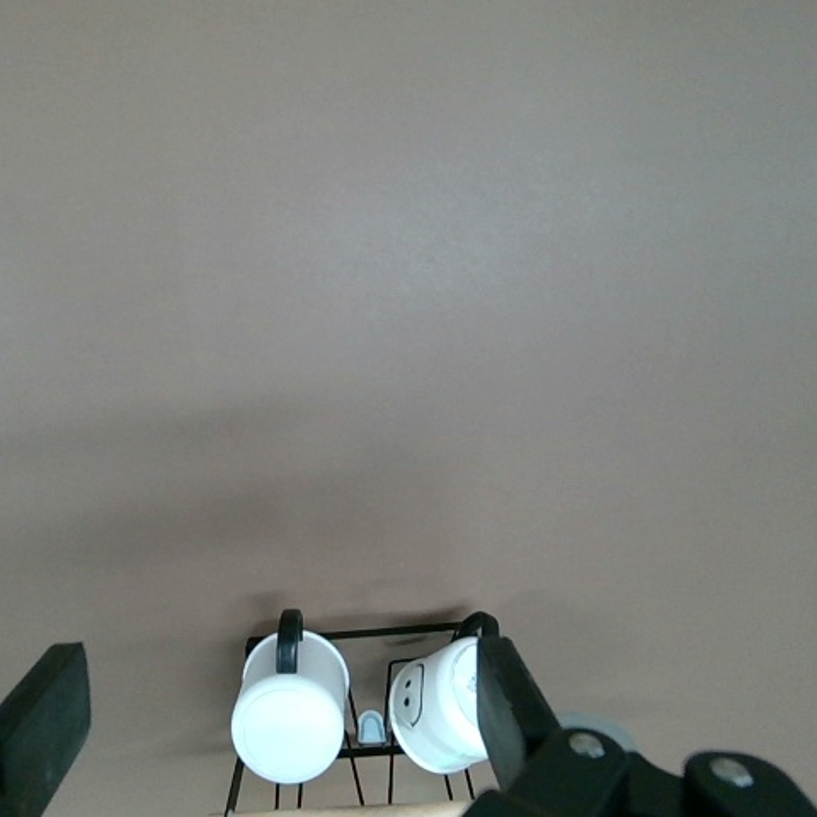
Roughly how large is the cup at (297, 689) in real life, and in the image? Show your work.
True span ≈ 11.9 cm
Edge pixels: (274, 782), (311, 633)
Apparent span = √((311 - 274)² + (782 - 633)²) = 154 px
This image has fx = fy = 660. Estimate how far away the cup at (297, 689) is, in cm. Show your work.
Depth = focal length · true span / apparent span = 660 · 11.9 / 154 = 51.0 cm
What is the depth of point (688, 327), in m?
0.593
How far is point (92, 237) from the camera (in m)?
0.591
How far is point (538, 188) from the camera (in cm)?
57.6
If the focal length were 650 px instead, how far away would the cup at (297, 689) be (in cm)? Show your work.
Depth = focal length · true span / apparent span = 650 · 11.9 / 154 = 50.2 cm
